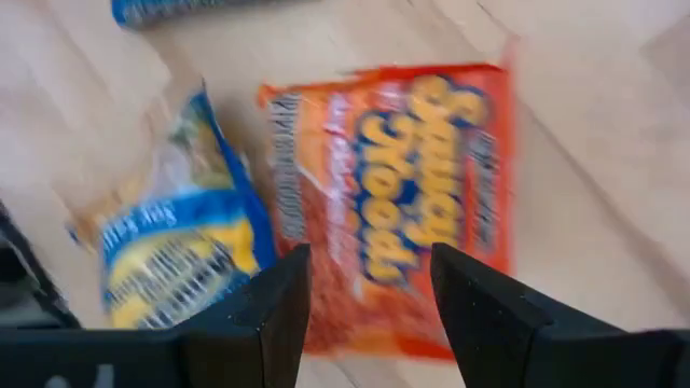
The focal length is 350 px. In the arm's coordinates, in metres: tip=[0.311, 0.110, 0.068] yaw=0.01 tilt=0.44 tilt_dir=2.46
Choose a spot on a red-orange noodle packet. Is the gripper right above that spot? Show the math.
Red-orange noodle packet: at (392, 204)
Going straight down, the gripper lands at: (408, 223)
Error right in the image: about -0.008 m
Error up in the image: about 0.009 m
Image right, in the arm's axes = (cos(yaw), sin(yaw)) = (cos(0.01), sin(0.01)) = (1.000, 0.010)
Image up, in the arm's axes = (-sin(yaw), cos(yaw)) = (-0.010, 1.000)
Move = error right * image right + error up * image up = -0.008 * (1.000, 0.010) + 0.009 * (-0.010, 1.000) = (-0.008, 0.009) m
Goal = tip + move = (0.311, 0.110) + (-0.008, 0.009) = (0.303, 0.119) m
Length of the move = sqrt((-0.008)^2 + 0.009^2) = 0.012 m
Lined up (within 0.02 m)? 0.012 < 0.02, so yes
